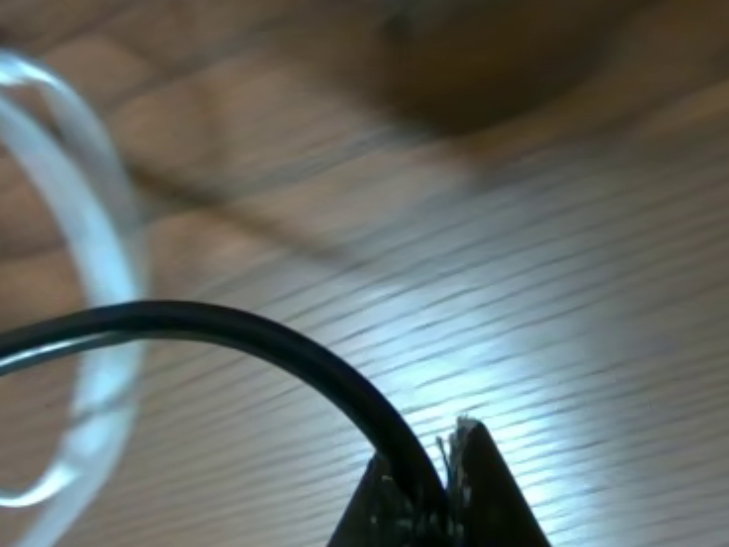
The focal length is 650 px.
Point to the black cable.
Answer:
[191, 320]

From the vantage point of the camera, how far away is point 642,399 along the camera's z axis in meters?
0.150

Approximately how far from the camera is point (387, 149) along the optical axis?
140 mm

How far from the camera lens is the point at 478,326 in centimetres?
15.0

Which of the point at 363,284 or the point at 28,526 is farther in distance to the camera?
the point at 28,526

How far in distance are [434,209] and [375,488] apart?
0.078 m

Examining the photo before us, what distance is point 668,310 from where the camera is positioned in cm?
14.1

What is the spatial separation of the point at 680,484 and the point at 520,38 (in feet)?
0.378

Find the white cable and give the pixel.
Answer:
[105, 232]

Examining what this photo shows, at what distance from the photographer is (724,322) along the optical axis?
13.9cm

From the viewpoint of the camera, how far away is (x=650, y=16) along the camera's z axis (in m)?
0.121

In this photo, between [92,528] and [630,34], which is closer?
[630,34]

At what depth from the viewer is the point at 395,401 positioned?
6.35 inches

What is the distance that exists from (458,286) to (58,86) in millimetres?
101

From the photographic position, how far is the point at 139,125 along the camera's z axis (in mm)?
148

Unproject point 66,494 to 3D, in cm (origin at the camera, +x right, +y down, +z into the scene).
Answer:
(-8.4, 6.2, 19.0)

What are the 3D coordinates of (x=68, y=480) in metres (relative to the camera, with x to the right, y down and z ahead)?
(-0.082, 0.058, 0.189)

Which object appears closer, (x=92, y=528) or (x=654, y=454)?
(x=654, y=454)

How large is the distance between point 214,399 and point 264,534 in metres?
0.044
